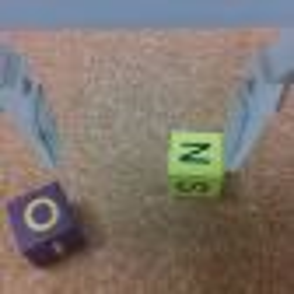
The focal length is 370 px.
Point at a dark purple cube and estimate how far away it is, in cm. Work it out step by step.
Position in the image: (47, 229)
Edges: (29, 194), (60, 257)
Apparent span = √((60 - 29)² + (257 - 194)²) = 70 px
Real span ≈ 4.4 cm
Distance = focal length × real span / apparent span = 370 × 4.4 / 70 = 23.3 cm
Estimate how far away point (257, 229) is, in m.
0.248
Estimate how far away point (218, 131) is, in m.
0.294
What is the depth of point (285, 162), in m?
0.275
